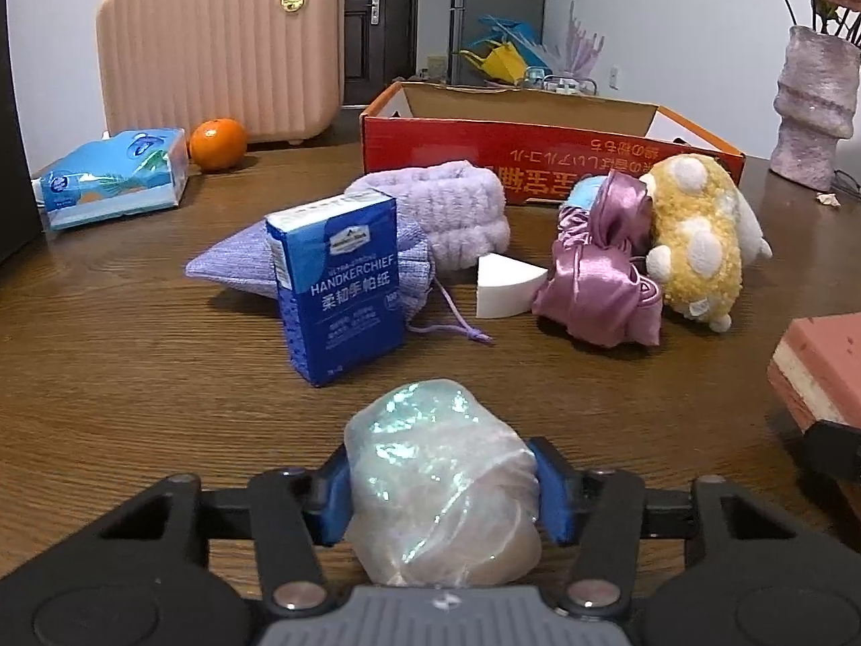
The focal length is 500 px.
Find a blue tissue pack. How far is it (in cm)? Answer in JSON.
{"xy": [333, 249], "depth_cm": 19.4}
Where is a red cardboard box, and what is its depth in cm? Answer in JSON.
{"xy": [543, 140], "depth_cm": 36.6}
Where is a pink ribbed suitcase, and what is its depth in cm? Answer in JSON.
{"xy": [236, 33], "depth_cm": 45.2}
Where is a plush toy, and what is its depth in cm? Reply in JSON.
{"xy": [707, 231], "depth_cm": 24.0}
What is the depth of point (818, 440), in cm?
14.6
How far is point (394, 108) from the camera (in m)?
0.476
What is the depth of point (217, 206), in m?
0.396
